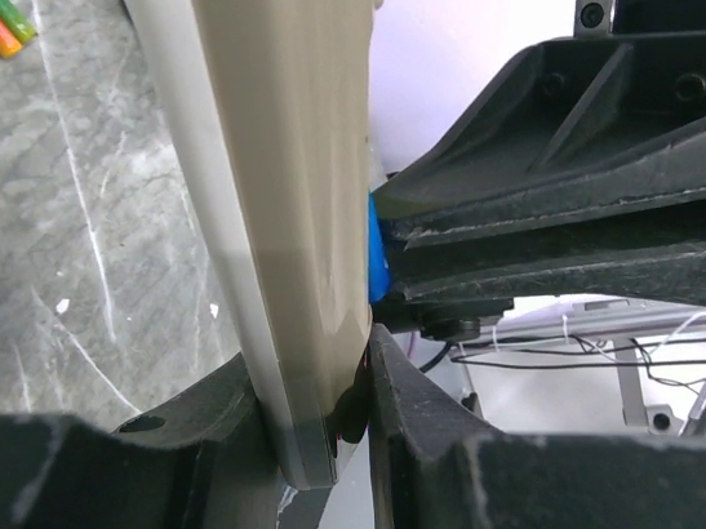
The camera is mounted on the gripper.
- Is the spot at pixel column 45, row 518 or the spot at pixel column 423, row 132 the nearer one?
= spot at pixel column 45, row 518
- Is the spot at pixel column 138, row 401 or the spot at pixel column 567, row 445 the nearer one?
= spot at pixel column 567, row 445
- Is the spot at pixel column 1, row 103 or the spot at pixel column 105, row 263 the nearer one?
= spot at pixel column 1, row 103
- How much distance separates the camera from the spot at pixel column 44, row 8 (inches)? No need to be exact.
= 10
